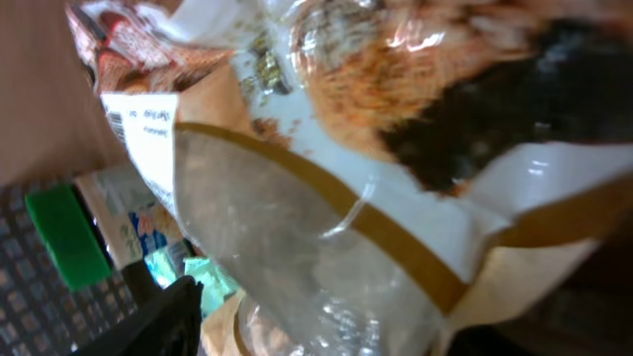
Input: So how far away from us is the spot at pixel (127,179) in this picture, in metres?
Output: The depth is 0.203 m.
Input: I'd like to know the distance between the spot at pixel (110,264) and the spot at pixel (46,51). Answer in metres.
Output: Straight line: 0.549 m.
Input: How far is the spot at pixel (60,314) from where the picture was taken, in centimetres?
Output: Somewhere near 46.6 cm.
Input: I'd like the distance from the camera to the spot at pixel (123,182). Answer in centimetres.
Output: About 20.1 cm.
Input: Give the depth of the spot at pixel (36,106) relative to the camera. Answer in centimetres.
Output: Roughly 72.7 cm from the viewpoint.
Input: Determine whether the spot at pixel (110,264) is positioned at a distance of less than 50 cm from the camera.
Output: Yes
